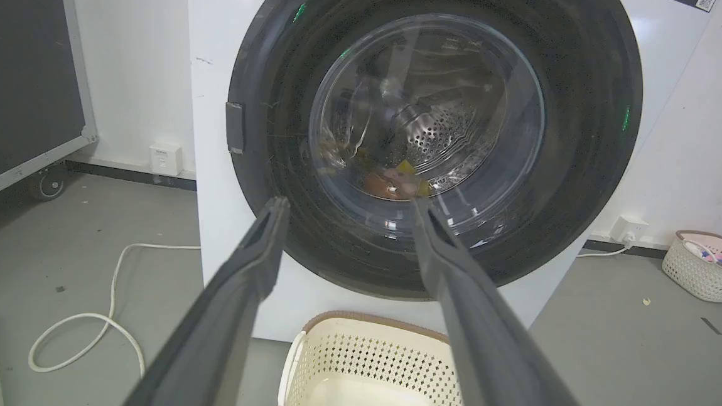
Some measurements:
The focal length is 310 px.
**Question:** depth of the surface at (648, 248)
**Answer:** Its depth is about 47in.

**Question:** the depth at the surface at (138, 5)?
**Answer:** Estimated at 31in.

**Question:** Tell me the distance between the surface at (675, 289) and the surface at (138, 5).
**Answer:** approx 76in

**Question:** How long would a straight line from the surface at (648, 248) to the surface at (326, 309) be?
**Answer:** Somewhere around 53in.

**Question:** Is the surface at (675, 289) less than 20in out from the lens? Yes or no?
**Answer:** No.

